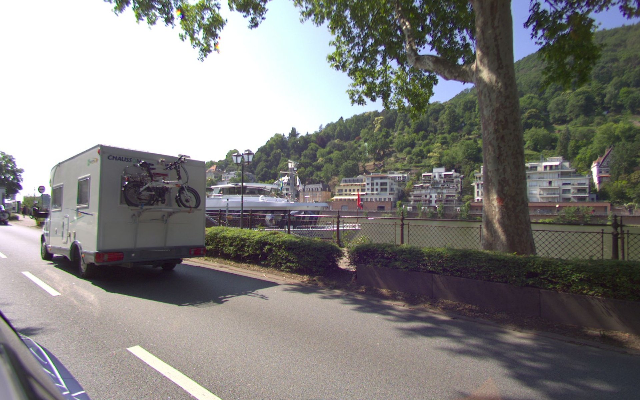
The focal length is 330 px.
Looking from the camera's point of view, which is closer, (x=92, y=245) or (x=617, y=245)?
(x=92, y=245)

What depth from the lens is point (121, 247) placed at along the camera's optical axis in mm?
5625

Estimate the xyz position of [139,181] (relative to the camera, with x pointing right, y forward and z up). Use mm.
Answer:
(-3063, 5813, 290)

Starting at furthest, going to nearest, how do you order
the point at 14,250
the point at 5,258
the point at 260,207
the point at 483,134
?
the point at 260,207 > the point at 14,250 > the point at 5,258 > the point at 483,134

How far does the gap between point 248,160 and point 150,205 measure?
9.24 metres

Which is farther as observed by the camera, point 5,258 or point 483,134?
point 5,258

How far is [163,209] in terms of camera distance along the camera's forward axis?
5.65 meters

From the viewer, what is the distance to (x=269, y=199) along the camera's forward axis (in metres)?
33.8

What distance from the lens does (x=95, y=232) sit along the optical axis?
238 inches

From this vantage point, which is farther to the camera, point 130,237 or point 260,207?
point 260,207

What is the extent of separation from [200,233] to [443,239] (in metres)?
6.65

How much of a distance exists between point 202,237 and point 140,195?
1667mm

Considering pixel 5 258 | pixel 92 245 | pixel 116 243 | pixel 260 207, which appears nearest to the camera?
pixel 116 243

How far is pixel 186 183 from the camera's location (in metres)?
6.22

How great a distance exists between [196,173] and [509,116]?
19.4 feet

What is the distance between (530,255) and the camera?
16.1 ft

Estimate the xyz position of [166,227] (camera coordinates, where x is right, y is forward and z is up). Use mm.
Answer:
(-2815, 6306, -534)

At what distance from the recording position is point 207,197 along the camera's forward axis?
6177 millimetres

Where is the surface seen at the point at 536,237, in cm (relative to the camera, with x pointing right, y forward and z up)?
(414, 621, -70)

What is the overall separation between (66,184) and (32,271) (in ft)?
6.95

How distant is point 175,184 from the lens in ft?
19.8

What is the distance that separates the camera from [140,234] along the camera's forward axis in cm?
590

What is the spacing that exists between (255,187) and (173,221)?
92.1 ft
